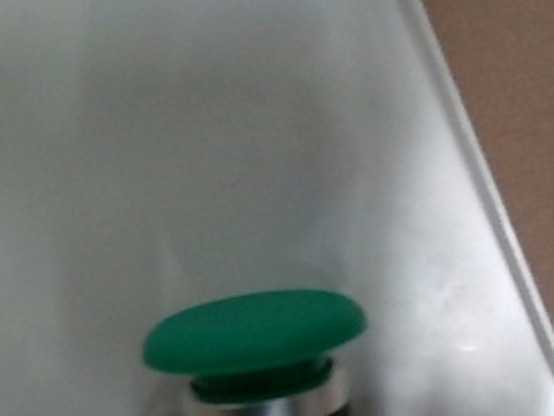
distance camera the green-capped button
Reply in plain English.
The picture puts the green-capped button at a depth of 133 mm.
What is the maximum extent of the green-capped button? Reply in plain English.
The physical length of the green-capped button comes to roughly 36 mm.
